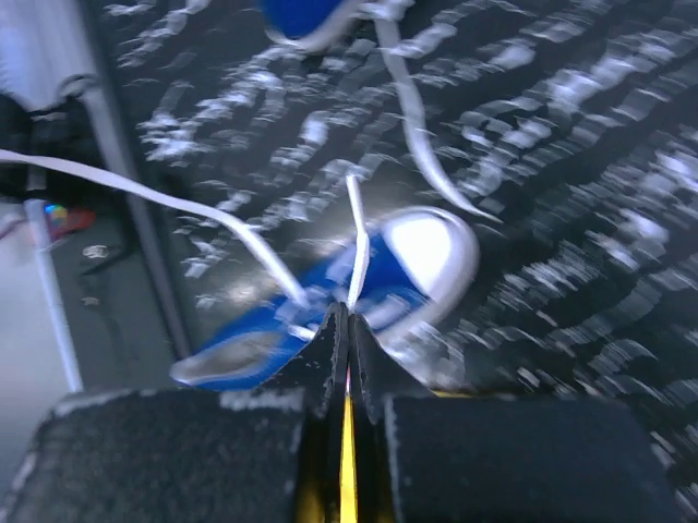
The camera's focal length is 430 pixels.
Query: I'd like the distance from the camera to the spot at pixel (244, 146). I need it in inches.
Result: around 16.9 inches
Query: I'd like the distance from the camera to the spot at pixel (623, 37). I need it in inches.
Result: around 13.7 inches
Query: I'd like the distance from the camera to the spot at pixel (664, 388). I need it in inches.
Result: around 12.3 inches
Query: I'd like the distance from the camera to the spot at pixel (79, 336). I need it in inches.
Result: around 17.8 inches
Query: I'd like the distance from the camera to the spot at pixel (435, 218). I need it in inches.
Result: around 13.1 inches
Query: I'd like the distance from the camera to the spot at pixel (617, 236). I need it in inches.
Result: around 13.1 inches
